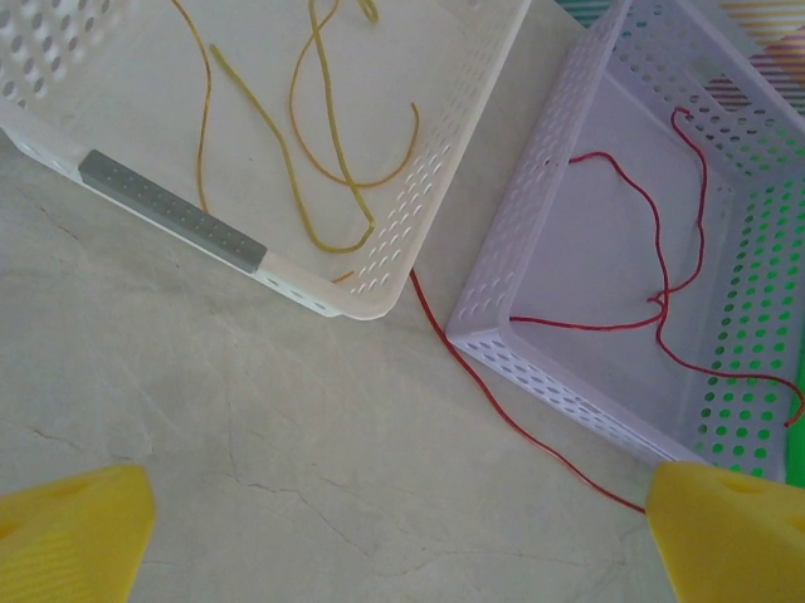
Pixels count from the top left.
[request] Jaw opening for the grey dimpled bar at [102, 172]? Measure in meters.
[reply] roughly 0.013 m
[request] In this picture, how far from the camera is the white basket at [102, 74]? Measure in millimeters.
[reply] roughly 276 mm
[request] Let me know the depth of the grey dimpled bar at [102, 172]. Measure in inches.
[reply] roughly 7.8 in
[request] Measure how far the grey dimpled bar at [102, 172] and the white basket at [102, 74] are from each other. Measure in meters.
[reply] roughly 0.119 m
